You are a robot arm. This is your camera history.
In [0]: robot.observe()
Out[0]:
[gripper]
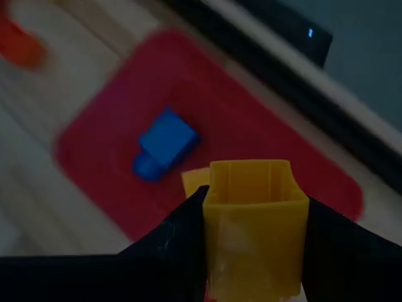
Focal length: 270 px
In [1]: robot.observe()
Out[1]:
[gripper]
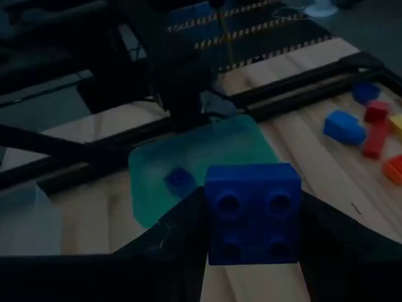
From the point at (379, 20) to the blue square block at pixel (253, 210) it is 288.6 cm.
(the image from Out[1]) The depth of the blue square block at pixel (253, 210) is 8.8 cm.
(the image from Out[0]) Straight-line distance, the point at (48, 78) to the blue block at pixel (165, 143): 15.0 cm.
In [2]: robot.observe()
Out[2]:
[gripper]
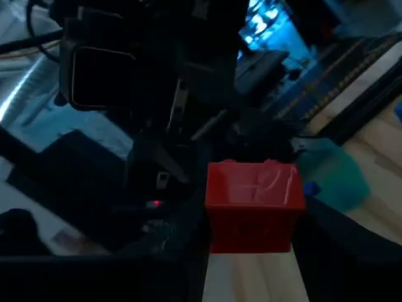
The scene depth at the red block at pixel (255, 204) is 8.2 cm.
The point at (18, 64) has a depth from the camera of 399.0 cm.
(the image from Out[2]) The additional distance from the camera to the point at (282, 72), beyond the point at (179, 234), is 83.6 cm.
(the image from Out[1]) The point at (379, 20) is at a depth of 222.9 cm.
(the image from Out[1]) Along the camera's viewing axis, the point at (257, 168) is 9.5 cm out.
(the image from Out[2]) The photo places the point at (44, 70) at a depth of 429.1 cm.
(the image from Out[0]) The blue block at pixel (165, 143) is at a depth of 21.5 cm.
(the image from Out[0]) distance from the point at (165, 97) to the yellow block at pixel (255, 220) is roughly 19.7 cm
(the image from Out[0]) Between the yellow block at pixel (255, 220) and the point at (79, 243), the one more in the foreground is the yellow block at pixel (255, 220).
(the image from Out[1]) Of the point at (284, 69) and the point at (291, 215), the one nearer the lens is the point at (291, 215).
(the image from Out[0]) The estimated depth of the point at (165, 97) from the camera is 25.3 cm.
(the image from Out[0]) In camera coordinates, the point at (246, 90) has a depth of 24.1 cm.
